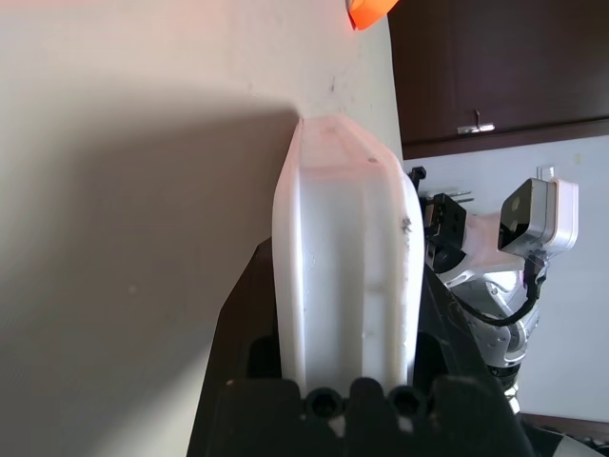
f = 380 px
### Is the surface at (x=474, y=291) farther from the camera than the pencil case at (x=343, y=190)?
yes

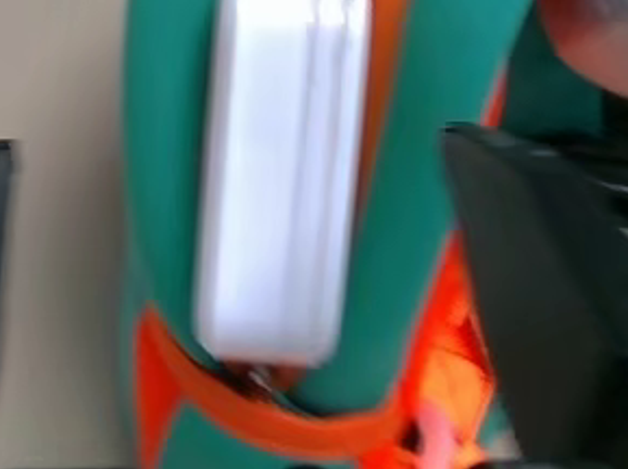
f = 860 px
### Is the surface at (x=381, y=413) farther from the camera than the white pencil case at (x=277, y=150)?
yes

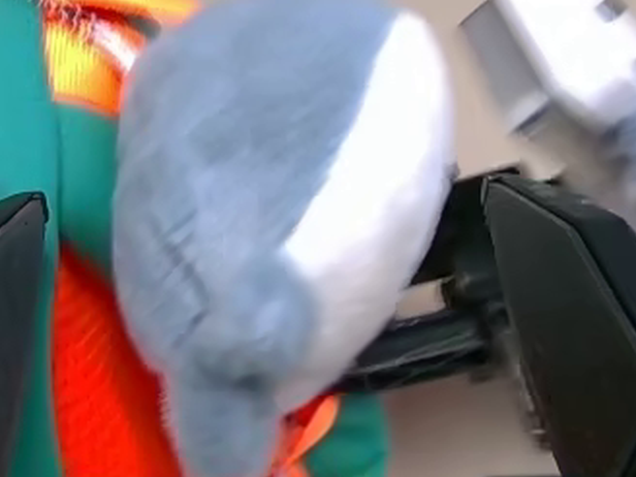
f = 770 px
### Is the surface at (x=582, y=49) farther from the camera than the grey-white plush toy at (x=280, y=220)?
yes

